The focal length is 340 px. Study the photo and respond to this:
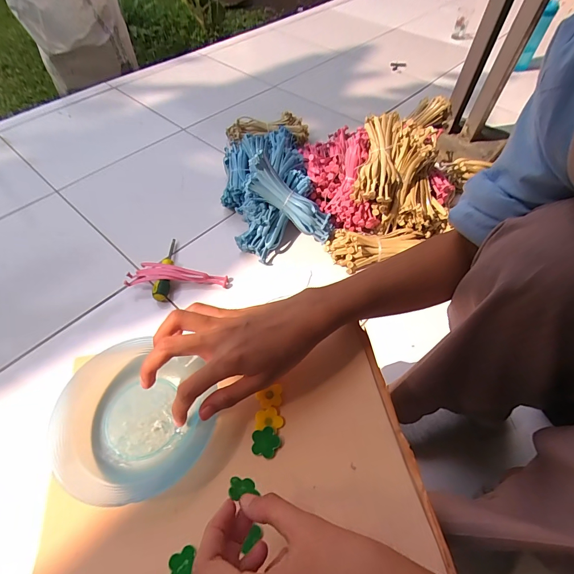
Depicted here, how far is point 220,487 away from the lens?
0.858 feet

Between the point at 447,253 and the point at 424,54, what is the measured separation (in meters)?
1.235

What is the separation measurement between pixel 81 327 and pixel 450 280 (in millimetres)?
591

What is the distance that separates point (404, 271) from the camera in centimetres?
32.2

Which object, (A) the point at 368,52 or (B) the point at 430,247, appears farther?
(A) the point at 368,52

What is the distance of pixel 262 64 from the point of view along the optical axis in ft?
4.565

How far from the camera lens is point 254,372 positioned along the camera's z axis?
0.262m

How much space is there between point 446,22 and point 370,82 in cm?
46.5

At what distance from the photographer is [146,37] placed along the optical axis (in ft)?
5.875

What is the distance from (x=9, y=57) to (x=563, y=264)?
8.202ft

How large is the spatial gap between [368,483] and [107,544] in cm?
19.5

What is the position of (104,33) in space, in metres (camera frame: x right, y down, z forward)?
(-0.660, -0.917, 1.216)

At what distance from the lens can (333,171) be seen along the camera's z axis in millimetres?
715

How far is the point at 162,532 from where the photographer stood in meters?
0.247

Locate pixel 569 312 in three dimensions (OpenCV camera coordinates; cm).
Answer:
(18.0, 1.6, 21.4)

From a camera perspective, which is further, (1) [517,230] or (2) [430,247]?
(2) [430,247]

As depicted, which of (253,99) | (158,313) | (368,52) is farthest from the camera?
(368,52)

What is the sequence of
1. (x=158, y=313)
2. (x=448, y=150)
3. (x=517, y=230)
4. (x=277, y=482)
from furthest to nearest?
(x=448, y=150)
(x=158, y=313)
(x=277, y=482)
(x=517, y=230)

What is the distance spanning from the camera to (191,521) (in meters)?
0.250

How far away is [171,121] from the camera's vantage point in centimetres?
99.3

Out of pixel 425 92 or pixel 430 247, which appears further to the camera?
pixel 425 92

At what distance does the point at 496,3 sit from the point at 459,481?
0.873m

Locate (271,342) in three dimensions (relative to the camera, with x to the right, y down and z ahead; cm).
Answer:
(-1.2, 4.4, 26.7)
